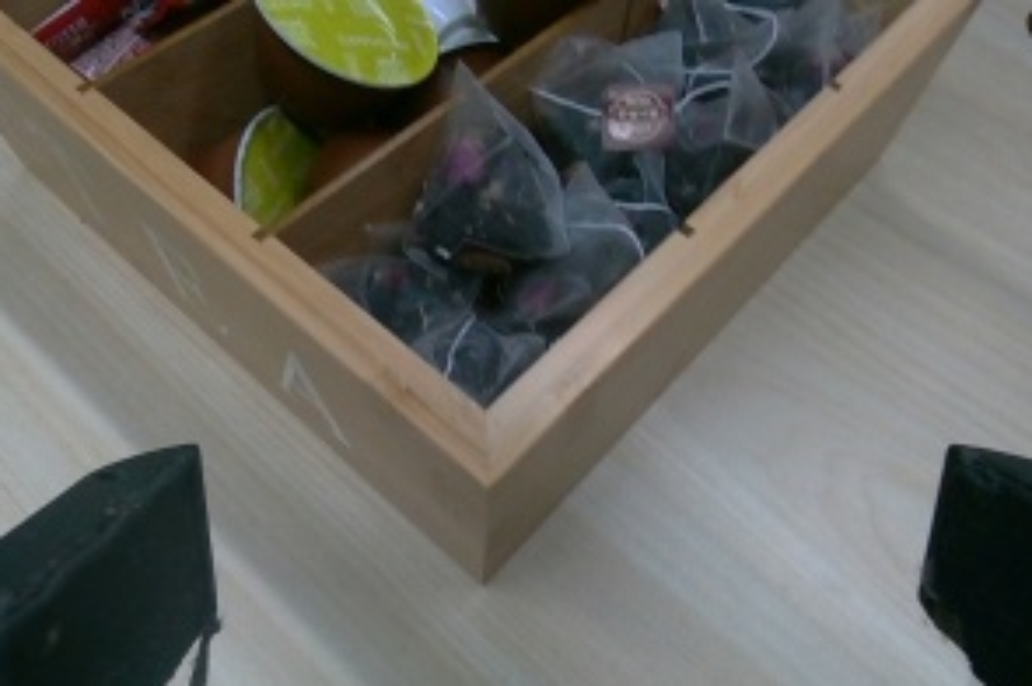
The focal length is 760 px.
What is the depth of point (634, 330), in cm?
16.5
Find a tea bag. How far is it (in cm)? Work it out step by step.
Pixel: (488, 229)
Opposite edges: (439, 165), (559, 200)
Size in pixels = sqrt((559 - 439)^2 + (200 - 165)^2) = 125 px
Actual size ≈ 3.2 cm
Depth = focal length * actual size / size in pixels = 760 * 3.2 / 125 = 19.5 cm
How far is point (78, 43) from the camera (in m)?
0.234
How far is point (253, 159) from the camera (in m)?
0.208
